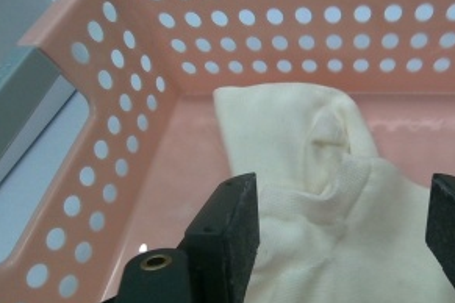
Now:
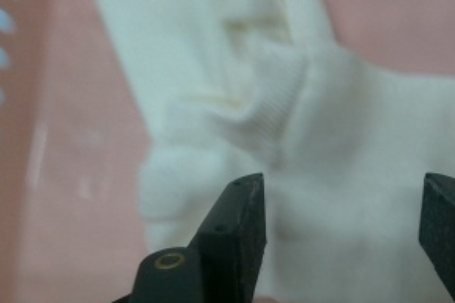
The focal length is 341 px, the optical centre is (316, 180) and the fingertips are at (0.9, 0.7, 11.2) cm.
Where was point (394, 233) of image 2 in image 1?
[427, 301]
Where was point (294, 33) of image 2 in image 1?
[354, 154]
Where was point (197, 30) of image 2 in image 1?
[288, 143]
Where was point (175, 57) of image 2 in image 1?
[269, 158]
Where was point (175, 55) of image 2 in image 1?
[269, 157]
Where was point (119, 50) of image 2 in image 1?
[227, 149]
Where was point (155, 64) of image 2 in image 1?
[252, 161]
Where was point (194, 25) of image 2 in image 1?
[286, 139]
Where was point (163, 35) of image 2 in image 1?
[262, 143]
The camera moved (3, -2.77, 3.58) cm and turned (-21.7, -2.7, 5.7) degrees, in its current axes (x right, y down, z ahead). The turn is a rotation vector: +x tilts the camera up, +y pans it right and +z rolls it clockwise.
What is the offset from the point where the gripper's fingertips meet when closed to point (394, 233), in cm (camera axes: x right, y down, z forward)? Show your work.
In image 1: (427, 301)
Lens distortion: small
Corrected for the turn = (427, 301) rotated by (21.7, 2.7, -5.7) degrees = (444, 156)
Disparity in y = 156 − 233 = -77 px
Pixels from centre = 156 − 180 = -24 px
Depth = (focal length × move down − pixels from centre × move ahead) ÷ disparity = (341 × (-2.77) − (-24) × 3.58) ÷ (-77) = (-944.57 − (-85.92)) ÷ (-77) = -858.65 ÷ (-77) = 11.2 cm
Right of the camera = (x − centre x) × depth ÷ focal length = (394 − 316) × 11.2 ÷ 341 = 2.6 cm
Down from the camera = (y − centre y) × depth ÷ focal length = (233 − 180) × 11.2 ÷ 341 = 1.7 cm
Offset = (right, down, depth) − fingertips = (2.6, 1.7, 11.2) − (0.9, 0.7, 11.2) = (1.7, 1.0, 0.0) cm
Would closing now pinch that exact spot? yes
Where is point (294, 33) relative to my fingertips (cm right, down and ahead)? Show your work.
In image 1: (354, 154)
Lens distortion: small
Corrected for the turn = (354, 154) rotated by (21.7, 2.7, -5.7) degrees = (366, 8)
Disparity in x = 366 − 294 = 72 px
Pixels from centre = 366 − 316 = 50 px
Depth = (focal length × move right − pixels from centre × move ahead) ÷ disparity = (341 × 3 − 50 × 3.58) ÷ 72 = (1023 − 179) ÷ 72 = 844 ÷ 72 = 11.7 cm
Right of the camera = (x − centre x) × depth ÷ focal length = (294 − 316) × 11.7 ÷ 341 = -0.8 cm
Down from the camera = (y − centre y) × depth ÷ focal length = (33 − 180) × 11.7 ÷ 341 = -5.0 cm
Offset = (right, down, depth) − fingertips = (-0.8, -5.0, 11.7) − (0.9, 0.7, 11.2) = (-1.7, -5.7, 0.5) cm
Would closing now pinch that exact spot? no
